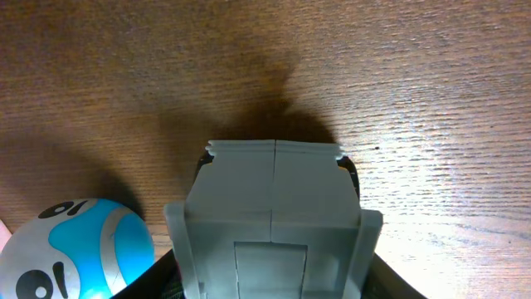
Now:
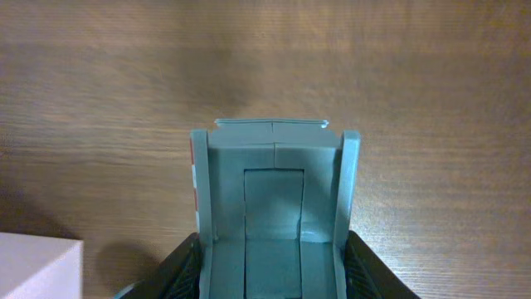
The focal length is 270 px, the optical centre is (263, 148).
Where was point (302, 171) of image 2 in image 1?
moved
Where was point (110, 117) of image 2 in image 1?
out of view
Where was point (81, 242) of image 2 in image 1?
out of view
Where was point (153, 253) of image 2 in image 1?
[83, 148]
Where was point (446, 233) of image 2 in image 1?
out of view
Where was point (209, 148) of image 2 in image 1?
moved
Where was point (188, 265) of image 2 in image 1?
on the gripper
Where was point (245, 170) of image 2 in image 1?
moved
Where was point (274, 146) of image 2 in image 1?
moved
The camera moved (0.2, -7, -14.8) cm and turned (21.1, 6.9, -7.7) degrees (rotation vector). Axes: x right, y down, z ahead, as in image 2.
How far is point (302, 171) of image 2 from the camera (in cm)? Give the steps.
Same point in image 1: it moved, so can't triangulate
Depth by eye ≈ 8.2 cm
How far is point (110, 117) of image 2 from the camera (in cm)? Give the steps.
Same point in image 1: out of view, so can't triangulate
Depth by eye ≈ 23.9 cm
